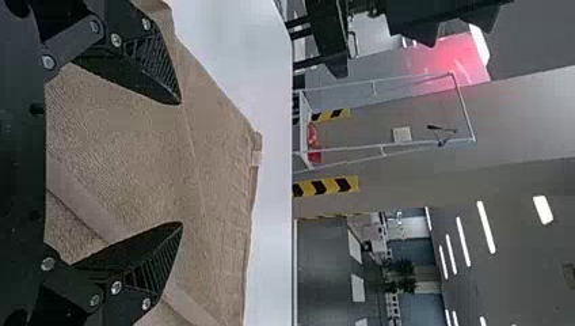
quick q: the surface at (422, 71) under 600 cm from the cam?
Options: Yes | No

Yes

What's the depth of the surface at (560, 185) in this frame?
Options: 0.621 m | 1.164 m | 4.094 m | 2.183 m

2.183 m

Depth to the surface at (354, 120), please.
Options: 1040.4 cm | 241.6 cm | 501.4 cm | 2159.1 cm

241.6 cm

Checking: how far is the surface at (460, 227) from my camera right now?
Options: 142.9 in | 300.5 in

300.5 in

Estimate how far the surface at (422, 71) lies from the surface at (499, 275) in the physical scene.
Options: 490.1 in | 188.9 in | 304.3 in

188.9 in

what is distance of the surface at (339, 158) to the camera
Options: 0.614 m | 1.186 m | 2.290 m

2.290 m

